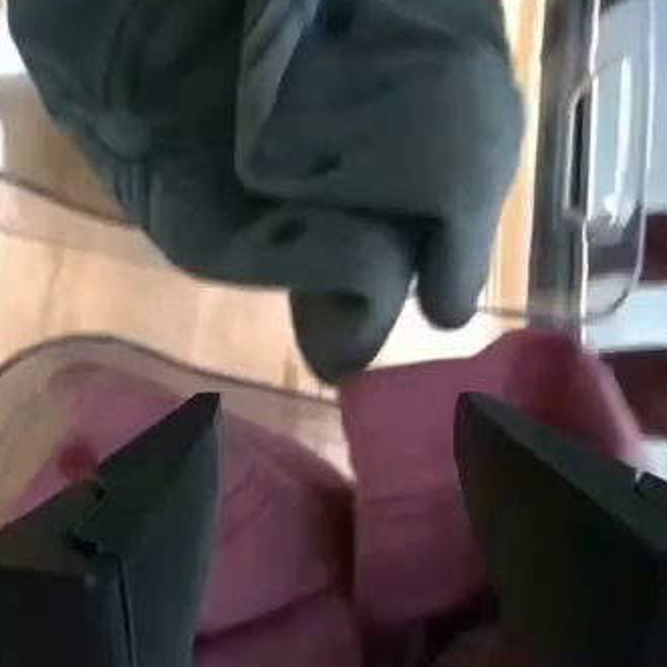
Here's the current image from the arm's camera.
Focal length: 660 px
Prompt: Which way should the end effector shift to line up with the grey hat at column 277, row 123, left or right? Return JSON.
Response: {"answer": "left"}

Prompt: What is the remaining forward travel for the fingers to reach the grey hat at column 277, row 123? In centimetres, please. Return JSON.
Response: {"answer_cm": 7.7}

